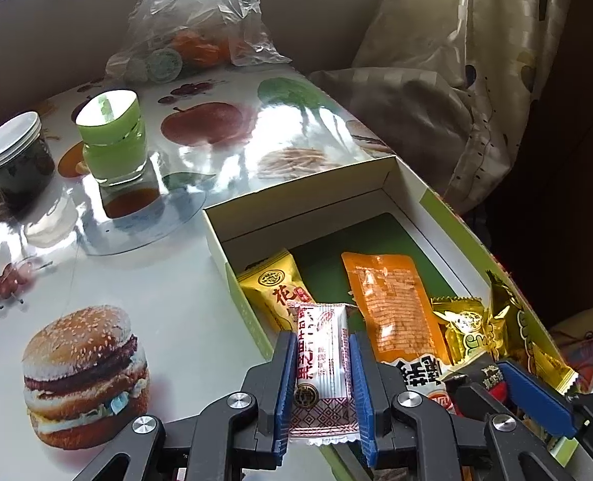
Query: Find the fruit-print table and give the pixel.
Result: (119, 286)
Query: Find the depth of the curtain seen at (465, 47). Use a full sentence.
Result: Judging by eye, the curtain seen at (465, 47) is 38.6 centimetres from the camera.
Query: how about the open green-lined box seen at (302, 194), is it farther than 10 centimetres from the camera
Result: Yes
Query: Find the green-lidded jar. Give the pixel, then the depth in centimetres.
Result: (116, 143), 19.8 centimetres
Query: For this image, determine the depth of the spot at (325, 45). Use a full sentence.
Result: The photo places the spot at (325, 45) at a depth of 53.7 centimetres.
